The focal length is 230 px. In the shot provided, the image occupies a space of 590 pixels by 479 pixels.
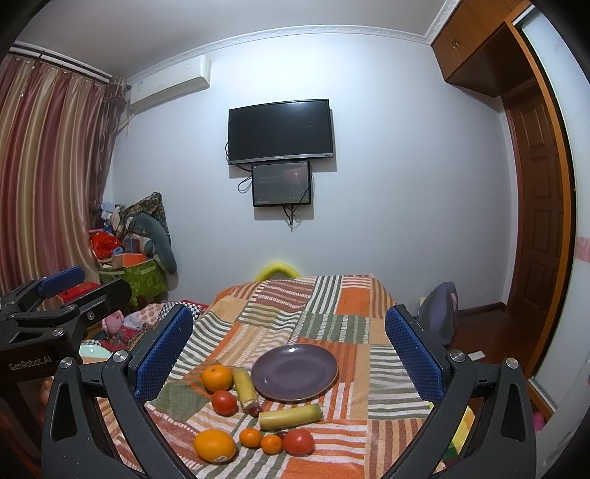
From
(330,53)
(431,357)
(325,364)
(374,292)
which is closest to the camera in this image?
(431,357)

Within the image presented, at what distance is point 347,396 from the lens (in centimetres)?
36.4

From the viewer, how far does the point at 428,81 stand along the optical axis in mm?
1216

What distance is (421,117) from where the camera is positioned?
1292mm

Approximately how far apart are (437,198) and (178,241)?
2015 millimetres

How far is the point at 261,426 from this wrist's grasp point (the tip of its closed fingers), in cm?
30.7

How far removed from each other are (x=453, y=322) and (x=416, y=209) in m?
0.84

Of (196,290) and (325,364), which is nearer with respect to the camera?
(325,364)

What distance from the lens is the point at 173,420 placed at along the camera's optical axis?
0.894 ft

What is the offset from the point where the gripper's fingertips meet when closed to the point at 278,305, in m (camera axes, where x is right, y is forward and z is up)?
(-0.035, 0.619, -0.168)

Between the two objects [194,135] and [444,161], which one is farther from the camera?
[194,135]

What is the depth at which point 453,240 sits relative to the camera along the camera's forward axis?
4.603 ft

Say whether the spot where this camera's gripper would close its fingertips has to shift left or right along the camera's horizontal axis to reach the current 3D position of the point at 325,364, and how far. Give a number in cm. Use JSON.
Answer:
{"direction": "right", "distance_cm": 8.1}

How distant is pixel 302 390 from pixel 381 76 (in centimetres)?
192.6

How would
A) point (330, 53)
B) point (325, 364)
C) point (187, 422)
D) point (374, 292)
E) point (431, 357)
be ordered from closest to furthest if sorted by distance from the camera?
point (431, 357) → point (187, 422) → point (325, 364) → point (374, 292) → point (330, 53)

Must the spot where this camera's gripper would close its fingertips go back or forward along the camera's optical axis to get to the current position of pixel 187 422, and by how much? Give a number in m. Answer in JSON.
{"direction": "forward", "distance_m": 0.148}

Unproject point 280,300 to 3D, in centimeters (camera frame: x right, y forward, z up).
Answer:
(-2.8, 77.4, -19.3)

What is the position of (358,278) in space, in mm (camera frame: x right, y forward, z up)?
(288, 902, -140)

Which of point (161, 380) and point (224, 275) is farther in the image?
point (224, 275)

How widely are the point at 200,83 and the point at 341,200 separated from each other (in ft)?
4.83

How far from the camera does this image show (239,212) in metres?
1.59

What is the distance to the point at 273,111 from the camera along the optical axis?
137.5 centimetres

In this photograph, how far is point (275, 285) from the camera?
856mm

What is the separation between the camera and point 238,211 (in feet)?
5.21

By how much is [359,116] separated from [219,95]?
109.0 centimetres

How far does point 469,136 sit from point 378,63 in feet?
3.06

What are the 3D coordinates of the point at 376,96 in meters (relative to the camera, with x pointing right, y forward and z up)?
(0.641, 1.320, 1.084)
